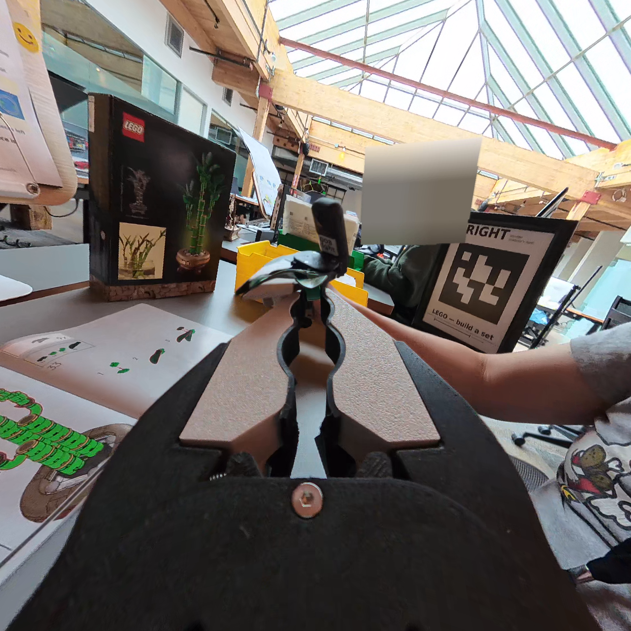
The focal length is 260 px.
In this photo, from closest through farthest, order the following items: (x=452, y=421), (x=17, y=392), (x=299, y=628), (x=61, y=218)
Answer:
(x=299, y=628) → (x=452, y=421) → (x=17, y=392) → (x=61, y=218)

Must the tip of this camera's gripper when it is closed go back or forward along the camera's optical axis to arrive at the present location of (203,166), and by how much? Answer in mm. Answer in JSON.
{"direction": "forward", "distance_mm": 275}

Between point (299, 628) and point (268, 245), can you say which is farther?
point (268, 245)

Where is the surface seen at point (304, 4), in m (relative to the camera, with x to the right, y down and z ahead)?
(-0.204, -5.754, 4.902)

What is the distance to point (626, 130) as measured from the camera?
482.3 centimetres

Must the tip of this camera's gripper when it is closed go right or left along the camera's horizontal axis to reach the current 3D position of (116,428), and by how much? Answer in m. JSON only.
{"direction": "left", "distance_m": 0.163}

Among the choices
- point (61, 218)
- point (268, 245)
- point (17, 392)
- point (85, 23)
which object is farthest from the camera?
point (85, 23)

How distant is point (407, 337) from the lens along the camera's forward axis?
40.9 cm

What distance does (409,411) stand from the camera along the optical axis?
7.1cm

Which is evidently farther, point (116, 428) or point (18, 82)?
point (18, 82)

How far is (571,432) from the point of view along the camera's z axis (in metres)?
1.832

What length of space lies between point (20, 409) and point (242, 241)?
94.0 centimetres

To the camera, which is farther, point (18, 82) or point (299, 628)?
point (18, 82)

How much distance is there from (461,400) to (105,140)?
1.505ft

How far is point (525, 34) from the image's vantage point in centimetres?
456.6

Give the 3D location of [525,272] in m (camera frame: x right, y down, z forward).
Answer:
(0.419, -0.085, 0.527)

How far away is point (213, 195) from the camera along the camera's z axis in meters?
0.463

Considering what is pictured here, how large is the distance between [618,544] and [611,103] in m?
7.804

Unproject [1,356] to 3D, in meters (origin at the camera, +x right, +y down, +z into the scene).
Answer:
(-0.293, 0.038, 0.247)

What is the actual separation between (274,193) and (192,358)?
132.9 centimetres

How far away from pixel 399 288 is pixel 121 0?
233.14 inches

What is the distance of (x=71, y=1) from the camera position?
326.9cm

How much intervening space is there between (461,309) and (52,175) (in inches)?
30.02

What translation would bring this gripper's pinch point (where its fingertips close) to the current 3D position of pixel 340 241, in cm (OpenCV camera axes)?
(3.8, -9.5, 23.7)

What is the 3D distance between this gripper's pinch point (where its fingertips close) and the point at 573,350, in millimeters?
389

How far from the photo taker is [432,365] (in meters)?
0.404

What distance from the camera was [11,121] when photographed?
11.62 inches
